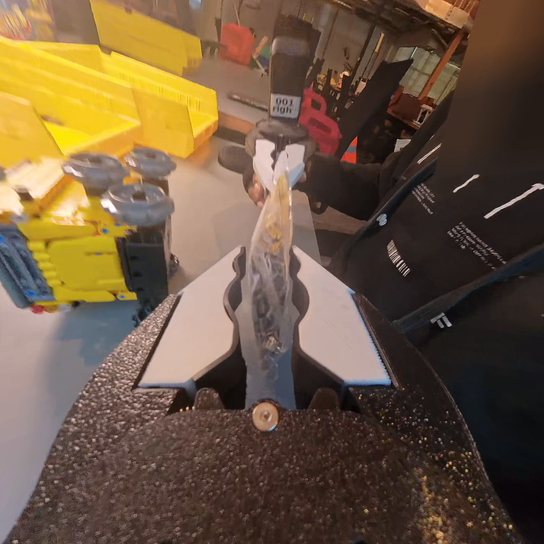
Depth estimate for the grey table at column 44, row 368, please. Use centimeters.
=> Around 17.7 cm.
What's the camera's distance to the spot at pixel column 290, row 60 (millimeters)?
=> Around 256 mm.
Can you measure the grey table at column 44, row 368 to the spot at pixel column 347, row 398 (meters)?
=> Around 0.232 m.
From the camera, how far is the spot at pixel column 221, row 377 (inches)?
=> Around 2.7 in.
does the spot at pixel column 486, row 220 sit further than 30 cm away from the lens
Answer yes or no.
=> No.
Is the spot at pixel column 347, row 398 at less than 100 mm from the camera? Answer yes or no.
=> Yes.
